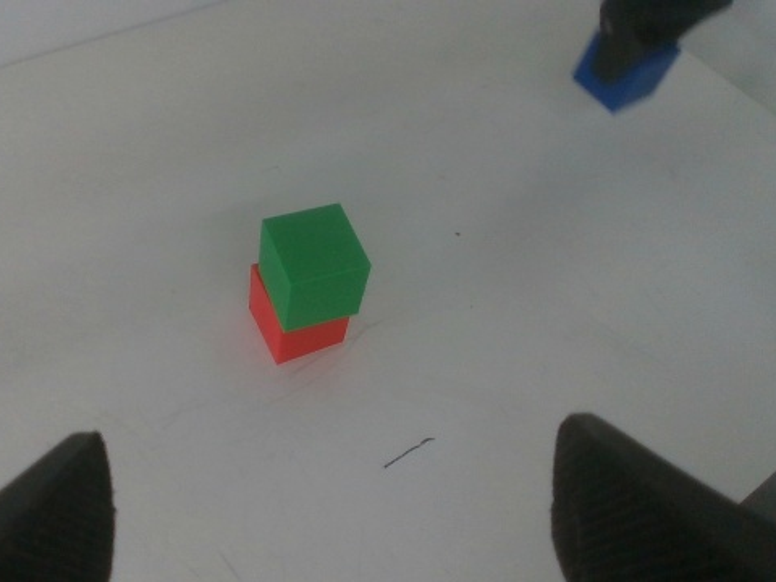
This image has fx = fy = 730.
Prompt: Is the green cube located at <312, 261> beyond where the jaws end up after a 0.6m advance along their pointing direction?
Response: Nope

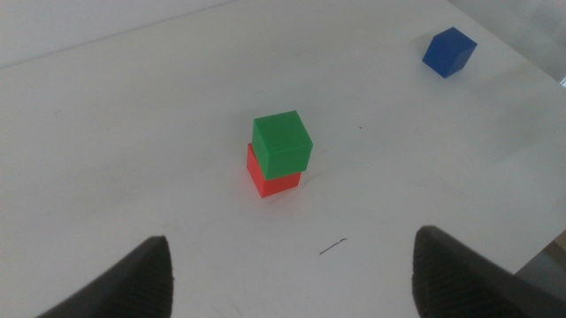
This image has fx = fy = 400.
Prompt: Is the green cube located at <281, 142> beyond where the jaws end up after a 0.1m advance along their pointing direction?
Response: Yep

